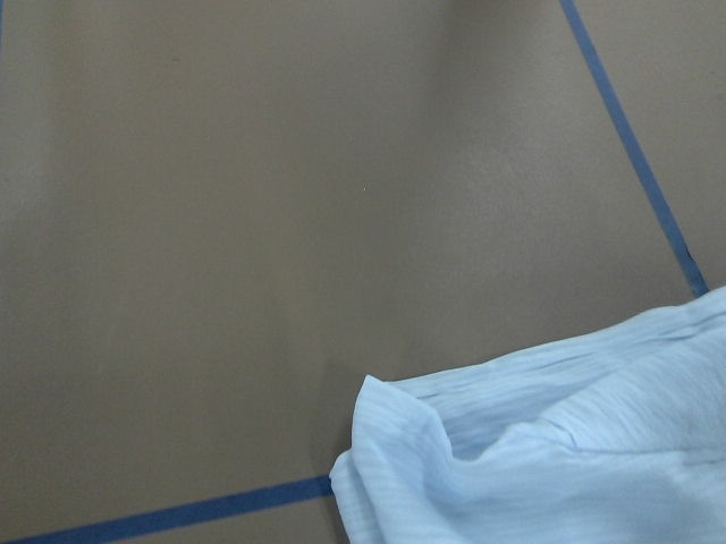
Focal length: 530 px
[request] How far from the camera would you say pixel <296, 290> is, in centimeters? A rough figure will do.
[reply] 29 centimeters from the camera.
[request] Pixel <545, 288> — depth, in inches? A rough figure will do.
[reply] About 12 inches from the camera.
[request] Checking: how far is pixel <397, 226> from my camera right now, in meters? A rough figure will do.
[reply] Approximately 0.31 meters.
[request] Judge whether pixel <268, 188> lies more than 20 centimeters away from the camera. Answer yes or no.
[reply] yes
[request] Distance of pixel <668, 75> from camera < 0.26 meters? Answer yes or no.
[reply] no
